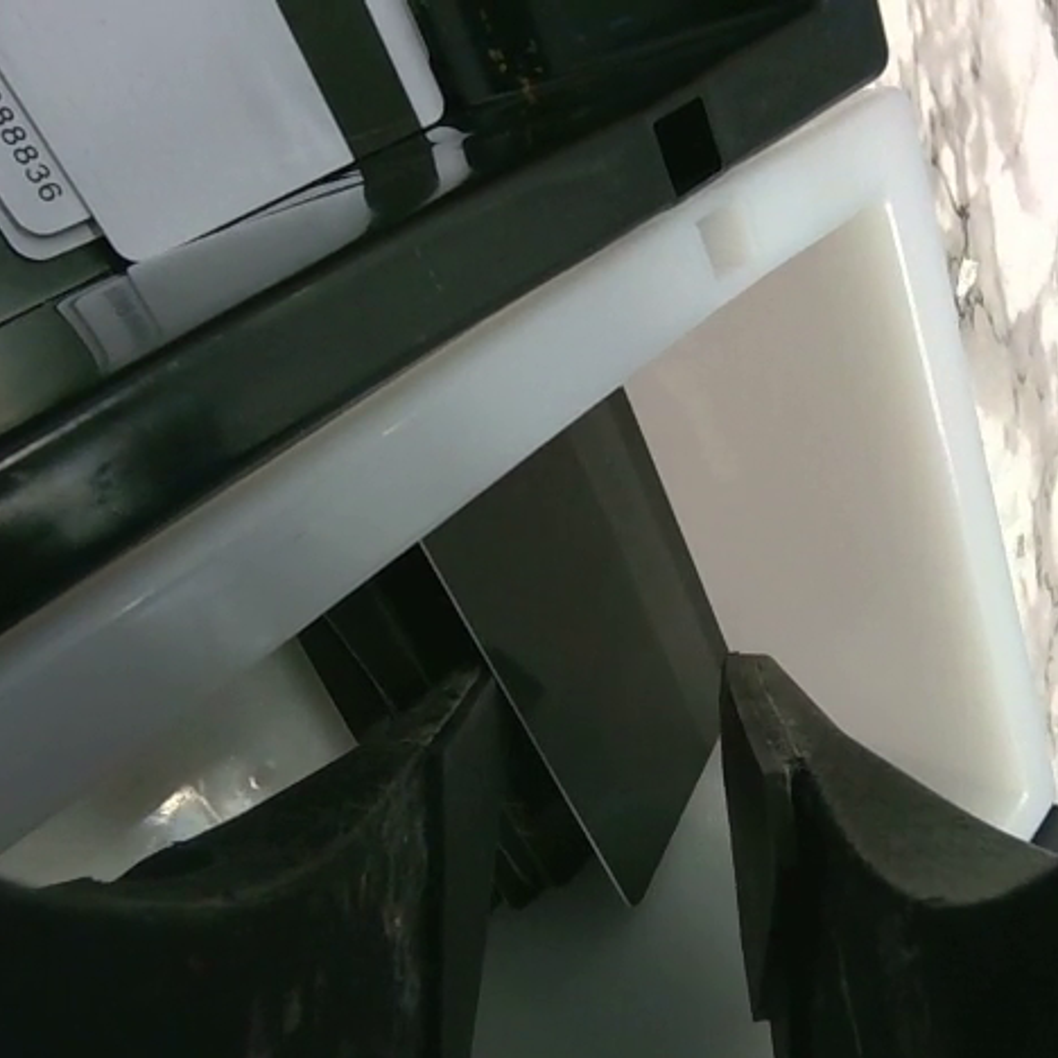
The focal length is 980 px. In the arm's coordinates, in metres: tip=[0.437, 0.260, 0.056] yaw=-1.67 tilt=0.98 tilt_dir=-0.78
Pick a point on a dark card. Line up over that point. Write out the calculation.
Dark card: pixel (591, 656)
Where the gripper would land: (568, 654)
Offset right in the picture ≈ 0.004 m
Offset up in the picture ≈ -0.002 m
Picture right, in the arm's axes = (cos(yaw), sin(yaw)) = (cos(-1.67), sin(-1.67)) = (-0.099, -0.995)
Picture up, in the arm's axes = (-sin(yaw), cos(yaw)) = (0.995, -0.099)
Move = offset right × picture right + offset up × picture up = 0.004 × (-0.099, -0.995) + (-0.002) × (0.995, -0.099) = (-0.002, -0.004) m
Target = tip + move = (0.437, 0.260) + (-0.002, -0.004) = (0.435, 0.256) m
Length of the move = √((-0.002)² + (-0.004)²) = 0.004 m
Lined up before the move (within 0.02 m)? 0.004 < 0.02, so yes
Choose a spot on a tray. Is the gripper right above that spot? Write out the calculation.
Tray: pixel (830, 500)
Where the gripper would land: (568, 654)
Offset right in the picture ≈ 0.024 m
Offset up in the picture ≈ 0.025 m
Picture right, in the arm's axes = (cos(yaw), sin(yaw)) = (cos(-1.67), sin(-1.67)) = (-0.099, -0.995)
Picture up, in the arm's axes = (-sin(yaw), cos(yaw)) = (0.995, -0.099)
Move = offset right × picture right + offset up × picture up = 0.024 × (-0.099, -0.995) + 0.025 × (0.995, -0.099) = (0.022, -0.026) m
Target = tip + move = (0.437, 0.260) + (0.022, -0.026) = (0.459, 0.234) m
Length of the move = √(0.022² + (-0.026)²) = 0.034 m
Lined up (within 0.02 m)? 0.034 ≥ 0.02, so no
